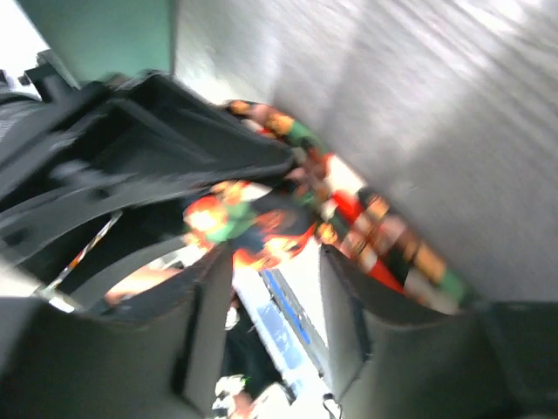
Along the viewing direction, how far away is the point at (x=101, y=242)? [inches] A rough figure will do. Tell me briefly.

The point at (x=101, y=242) lies at roughly 7 in from the camera.

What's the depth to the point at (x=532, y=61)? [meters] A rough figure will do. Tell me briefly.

The depth of the point at (x=532, y=61) is 0.06 m.

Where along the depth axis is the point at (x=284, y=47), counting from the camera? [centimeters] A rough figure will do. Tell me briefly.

Relative to the camera, the point at (x=284, y=47) sits at a depth of 13 cm.

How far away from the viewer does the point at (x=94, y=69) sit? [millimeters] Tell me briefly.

The range from the camera to the point at (x=94, y=69) is 238 mm.

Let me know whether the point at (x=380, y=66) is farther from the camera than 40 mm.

yes

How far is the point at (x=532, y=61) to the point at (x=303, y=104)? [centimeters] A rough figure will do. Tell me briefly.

Going straight from the point at (x=532, y=61) to the point at (x=303, y=104) covers 9 cm.

